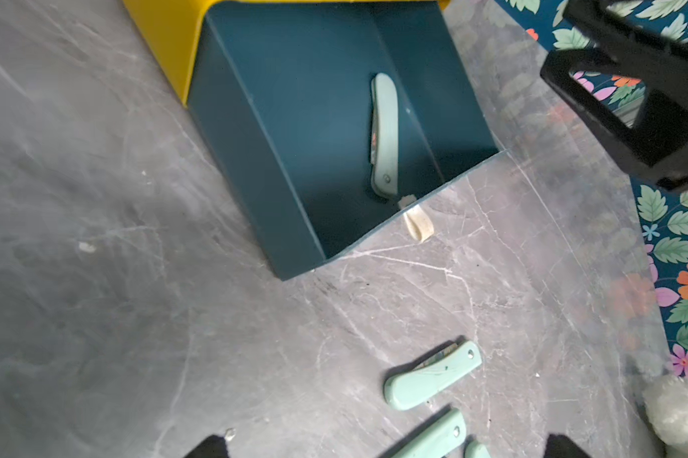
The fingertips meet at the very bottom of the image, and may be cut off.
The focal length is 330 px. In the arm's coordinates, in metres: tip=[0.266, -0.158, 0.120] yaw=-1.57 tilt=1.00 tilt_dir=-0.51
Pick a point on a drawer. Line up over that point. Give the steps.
Drawer: pixel (290, 62)
Going straight down, the gripper lands at: (266, 427)
Gap right in the image ≈ -0.017 m, ignoring height (the point only appears right of the landing spot because of the viewpoint)
Gap up in the image ≈ 0.216 m
Image right, in the arm's axes = (cos(yaw), sin(yaw)) = (cos(-1.57), sin(-1.57)) = (0.001, -1.000)
Image up, in the arm's axes = (-sin(yaw), cos(yaw)) = (1.000, 0.001)
Move = gap right × image right + gap up × image up = -0.017 × (0.001, -1.000) + 0.216 × (1.000, 0.001) = (0.216, 0.017) m
Target = tip + move = (0.266, -0.158) + (0.216, 0.017) = (0.482, -0.141) m
Length of the move = √(0.216² + 0.017²) = 0.217 m
Lined up before moving (within 0.02 m)? 0.217 ≥ 0.02, so no
